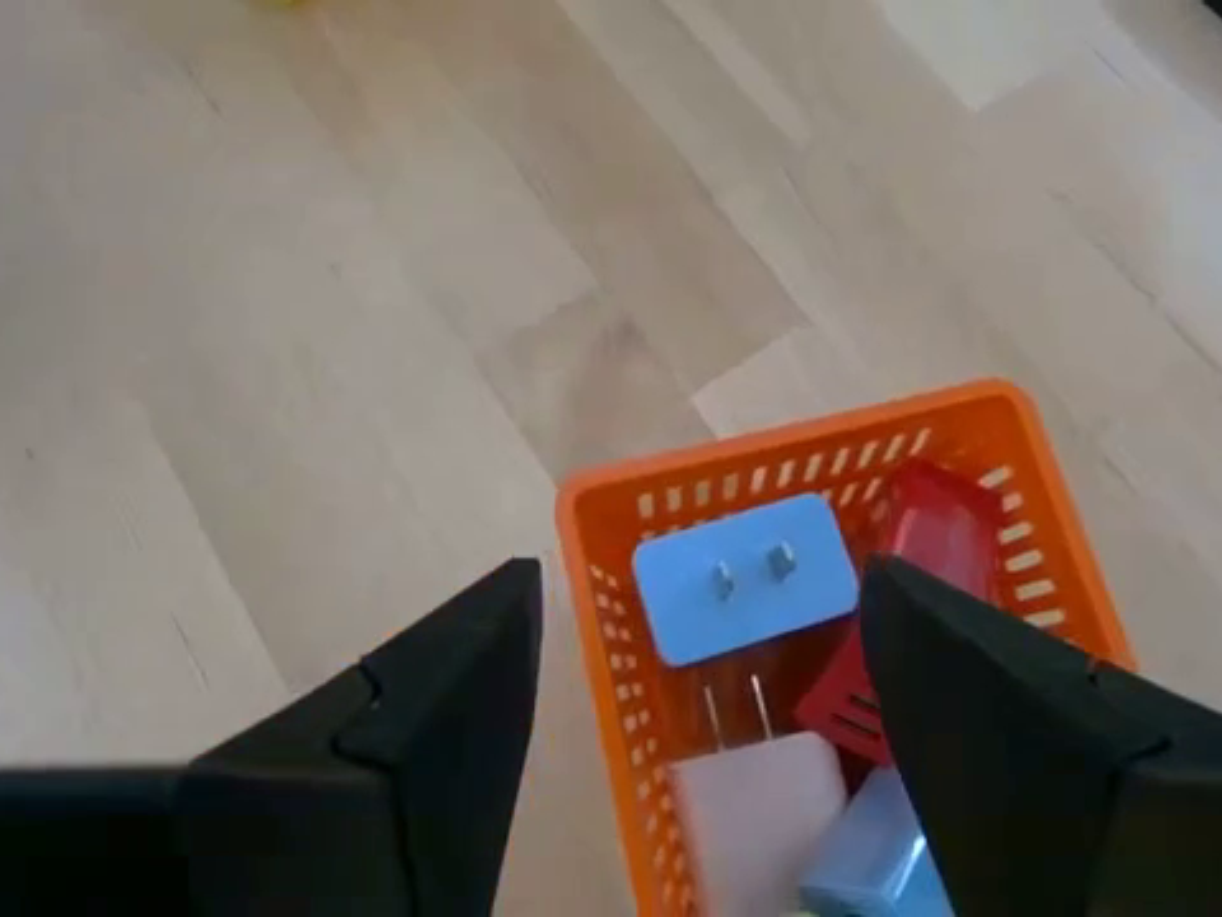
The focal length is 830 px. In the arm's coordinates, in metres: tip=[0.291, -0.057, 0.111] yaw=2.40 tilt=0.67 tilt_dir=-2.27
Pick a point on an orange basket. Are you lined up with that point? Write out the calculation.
Orange basket: at (968, 429)
Where the gripper would land if lowered vertically: (694, 644)
Error right in the image ≈ 0.066 m
Error up in the image ≈ 0.051 m
Image right, in the arm's axes = (cos(yaw), sin(yaw)) = (cos(2.40), sin(2.40)) = (-0.737, 0.675)
Image up, in the arm's axes = (-sin(yaw), cos(yaw)) = (-0.675, -0.737)
Move = error right × image right + error up × image up = 0.066 × (-0.737, 0.675) + 0.051 × (-0.675, -0.737) = (-0.083, 0.007) m
Goal = tip + move = (0.291, -0.057) + (-0.083, 0.007) = (0.208, -0.050) m
Distance to move = √((-0.083)² + 0.007²) = 0.083 m
Lined up (within 0.02 m)? 0.083 ≥ 0.02, so no
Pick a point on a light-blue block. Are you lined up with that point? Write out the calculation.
Light-blue block: at (706, 622)
Where the gripper would land if lowered vertically: (694, 644)
Error right in the image ≈ 0.002 m
Error up in the image ≈ 0.005 m
Image right, in the arm's axes = (cos(yaw), sin(yaw)) = (cos(2.40), sin(2.40)) = (-0.737, 0.675)
Image up, in the arm's axes = (-sin(yaw), cos(yaw)) = (-0.675, -0.737)
Move = error right × image right + error up × image up = 0.002 × (-0.737, 0.675) + 0.005 × (-0.675, -0.737) = (-0.005, -0.002) m
Goal = tip + move = (0.291, -0.057) + (-0.005, -0.002) = (0.286, -0.059) m
Distance to move = √((-0.005)² + (-0.002)²) = 0.005 m
Lined up (within 0.02 m)? 0.005 < 0.02, so yes
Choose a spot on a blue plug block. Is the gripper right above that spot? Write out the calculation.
Blue plug block: at (871, 877)
Where the gripper would land if lowered vertically: (694, 644)
Error right in the image ≈ 0.033 m
Error up in the image ≈ -0.045 m
Image right, in the arm's axes = (cos(yaw), sin(yaw)) = (cos(2.40), sin(2.40)) = (-0.737, 0.675)
Image up, in the arm's axes = (-sin(yaw), cos(yaw)) = (-0.675, -0.737)
Move = error right × image right + error up × image up = 0.033 × (-0.737, 0.675) + (-0.045) × (-0.675, -0.737) = (0.006, 0.055) m
Goal = tip + move = (0.291, -0.057) + (0.006, 0.055) = (0.297, -0.002) m
Distance to move = √(0.006² + 0.055²) = 0.055 m
Lined up (within 0.02 m)? 0.055 ≥ 0.02, so no
